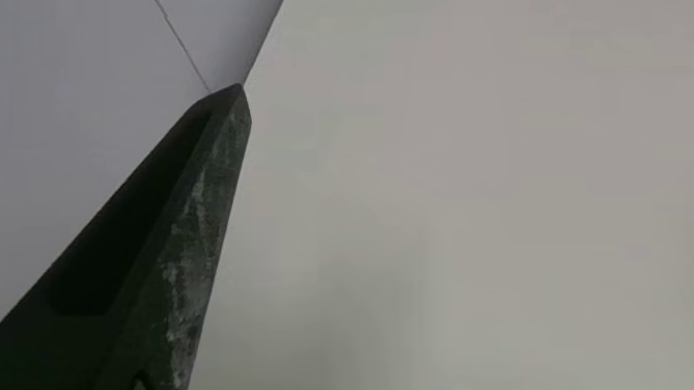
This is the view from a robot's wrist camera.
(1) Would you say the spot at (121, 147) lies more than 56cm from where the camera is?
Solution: No
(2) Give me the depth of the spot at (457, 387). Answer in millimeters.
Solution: 325mm
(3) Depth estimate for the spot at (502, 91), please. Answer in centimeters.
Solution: 40.5cm
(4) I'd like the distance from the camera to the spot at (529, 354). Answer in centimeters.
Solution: 32.5cm
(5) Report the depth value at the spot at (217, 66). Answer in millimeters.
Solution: 443mm
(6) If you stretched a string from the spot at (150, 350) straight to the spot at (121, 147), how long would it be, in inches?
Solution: 11.8in
